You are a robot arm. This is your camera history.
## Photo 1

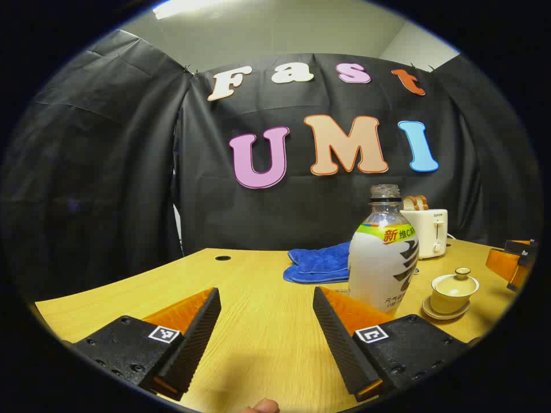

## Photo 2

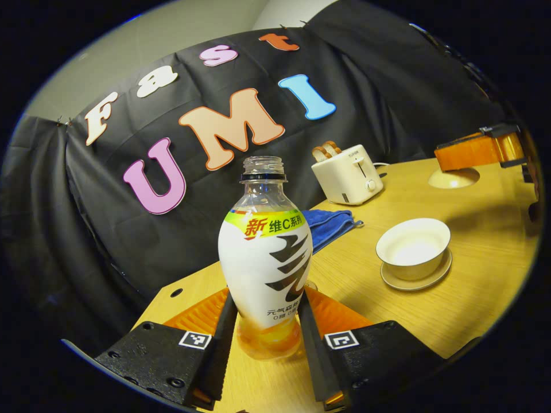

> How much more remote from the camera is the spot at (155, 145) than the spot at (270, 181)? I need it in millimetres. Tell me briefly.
Approximately 495 mm.
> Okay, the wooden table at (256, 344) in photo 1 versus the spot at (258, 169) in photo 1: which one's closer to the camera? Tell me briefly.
The wooden table at (256, 344) in photo 1 is closer to the camera.
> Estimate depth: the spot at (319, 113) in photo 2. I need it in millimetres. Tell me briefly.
Maybe 727 mm.
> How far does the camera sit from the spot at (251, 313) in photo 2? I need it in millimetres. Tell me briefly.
Depth: 101 mm.
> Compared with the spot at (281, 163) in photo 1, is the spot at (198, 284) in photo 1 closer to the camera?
Yes.
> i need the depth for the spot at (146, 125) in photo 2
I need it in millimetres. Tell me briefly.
It's roughly 582 mm from the lens.
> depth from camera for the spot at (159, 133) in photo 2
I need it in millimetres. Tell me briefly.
Roughly 599 mm.
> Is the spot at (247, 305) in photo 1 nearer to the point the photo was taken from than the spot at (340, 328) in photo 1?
No.
